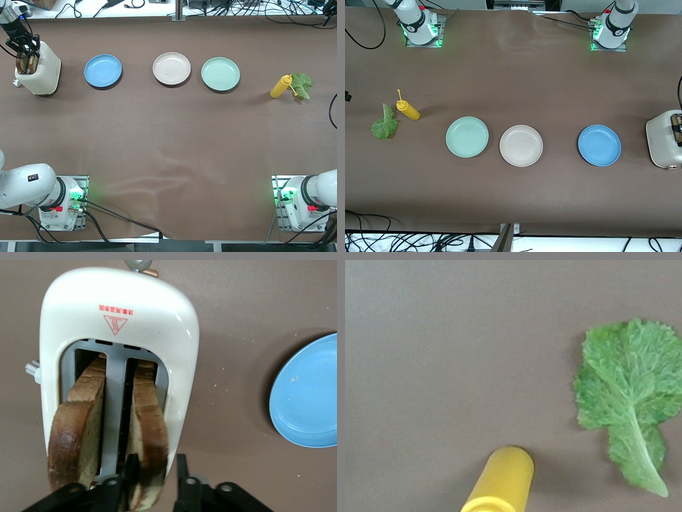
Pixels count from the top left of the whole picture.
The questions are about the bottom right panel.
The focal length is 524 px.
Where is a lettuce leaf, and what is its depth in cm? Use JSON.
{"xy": [631, 388], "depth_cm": 49.2}
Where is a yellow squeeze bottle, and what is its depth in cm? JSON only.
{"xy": [496, 499], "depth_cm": 39.9}
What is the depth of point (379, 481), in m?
0.54
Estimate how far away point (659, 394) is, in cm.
50.0
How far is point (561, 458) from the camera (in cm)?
53.5
